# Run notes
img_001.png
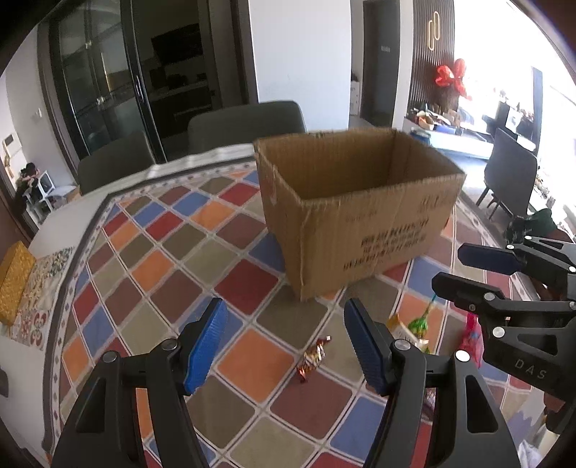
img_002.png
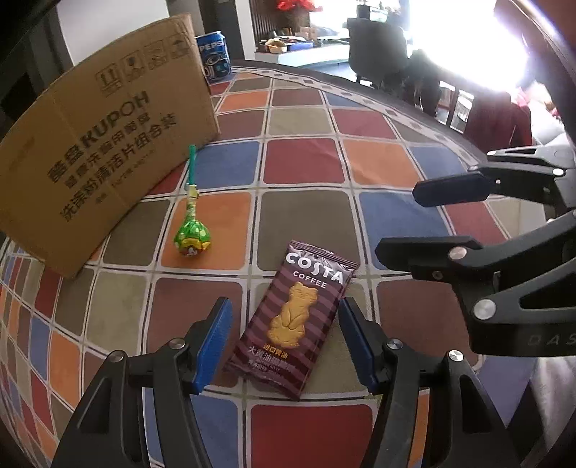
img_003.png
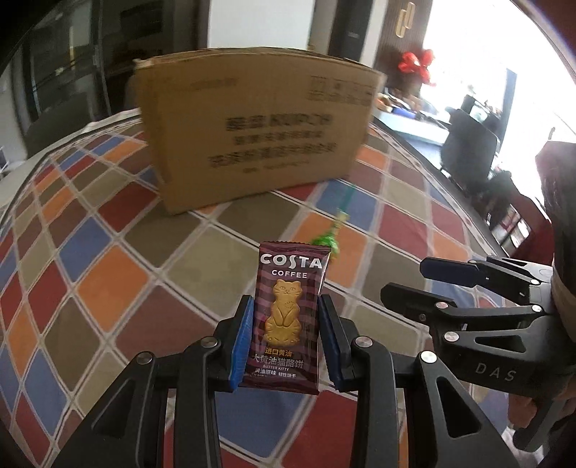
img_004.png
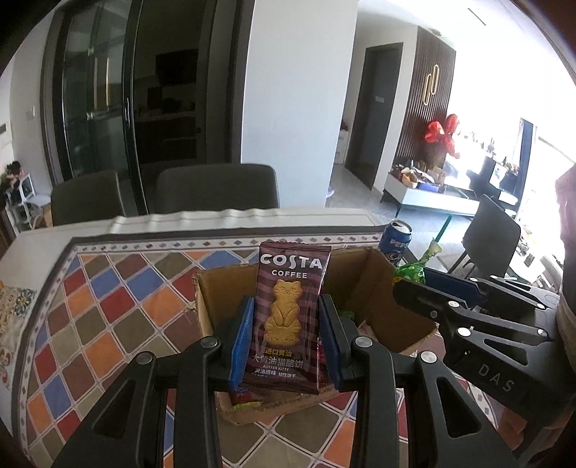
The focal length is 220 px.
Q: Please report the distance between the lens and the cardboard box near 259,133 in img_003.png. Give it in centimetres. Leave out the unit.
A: 17.6
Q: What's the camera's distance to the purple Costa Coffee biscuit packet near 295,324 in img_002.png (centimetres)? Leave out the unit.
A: 11.4
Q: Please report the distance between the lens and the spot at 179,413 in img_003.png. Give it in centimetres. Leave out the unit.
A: 4.3
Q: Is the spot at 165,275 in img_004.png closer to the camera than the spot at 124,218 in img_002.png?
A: no
